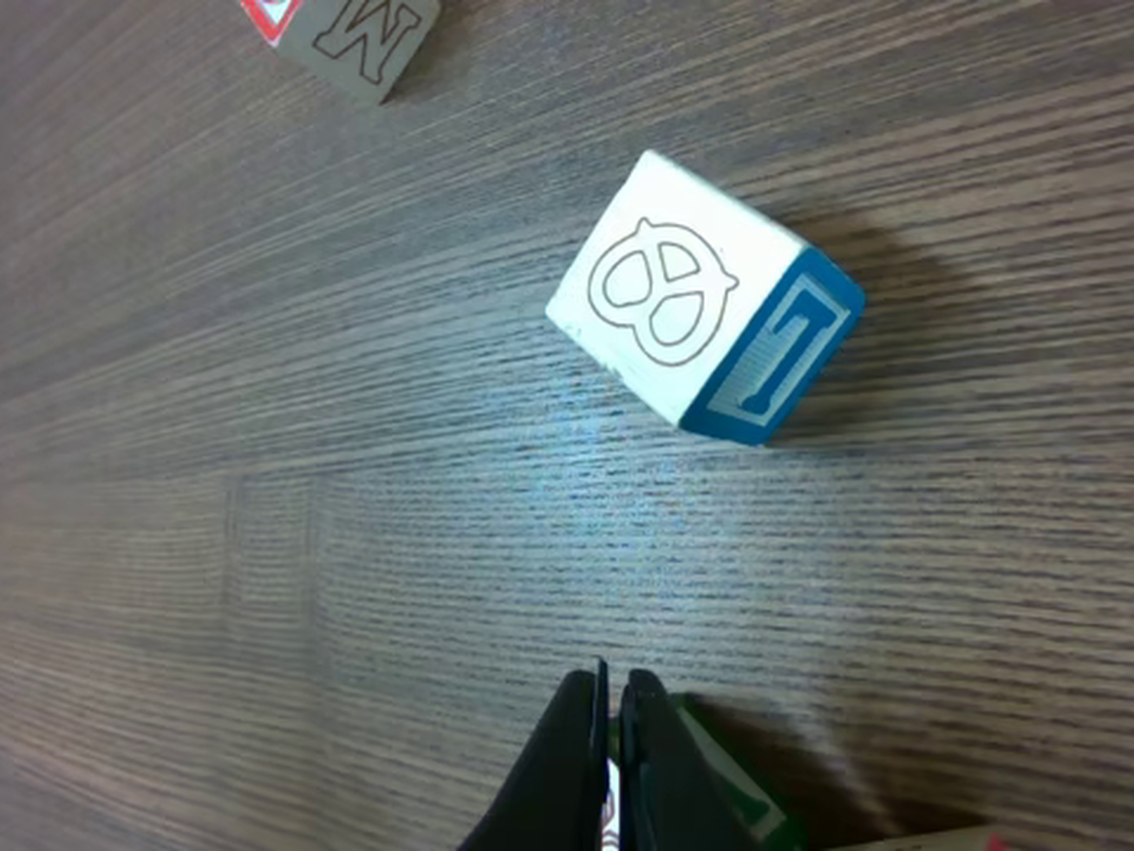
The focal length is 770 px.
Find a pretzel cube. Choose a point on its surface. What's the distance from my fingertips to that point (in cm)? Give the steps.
Where the fingertips would meet: at (609, 705), depth: about 9.5 cm
Pretzel cube: at (691, 294), depth: about 10.3 cm
Forward = object depth - fingertip depth = 10.3 - 9.5 = 0.8 cm
Right of the fingertips: about 1.1 cm
Down from the fingertips: about -5.2 cm
Total distance = sqrt(forward^2 + right^2 + down^2) = sqrt(0.8^2 + 1.1^2 + (-5.2)^2) = 5.4 cm
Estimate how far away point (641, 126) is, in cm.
14.9
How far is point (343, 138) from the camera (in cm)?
20.1
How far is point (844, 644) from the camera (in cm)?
11.7
